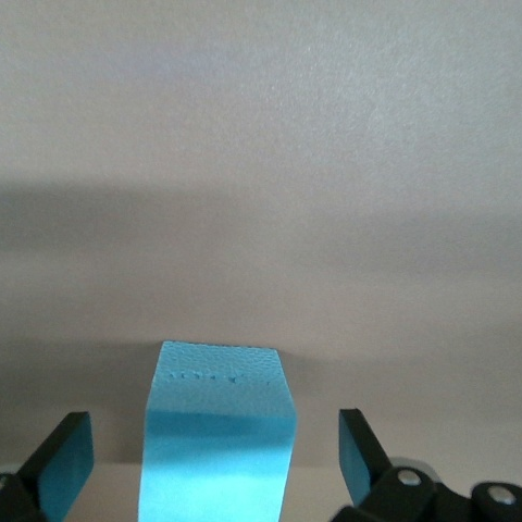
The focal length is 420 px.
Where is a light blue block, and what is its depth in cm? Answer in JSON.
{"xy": [221, 423], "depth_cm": 15.7}
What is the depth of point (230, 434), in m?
0.158
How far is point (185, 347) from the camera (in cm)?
20.8
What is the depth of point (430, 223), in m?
0.205
